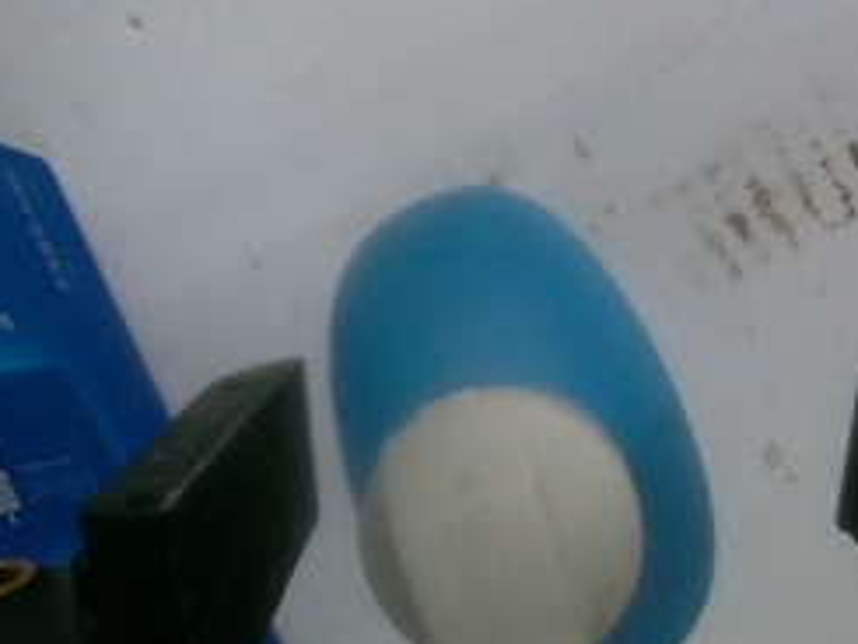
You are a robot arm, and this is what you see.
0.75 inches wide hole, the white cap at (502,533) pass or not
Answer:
no
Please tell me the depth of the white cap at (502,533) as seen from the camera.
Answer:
Around 7.7 centimeters.
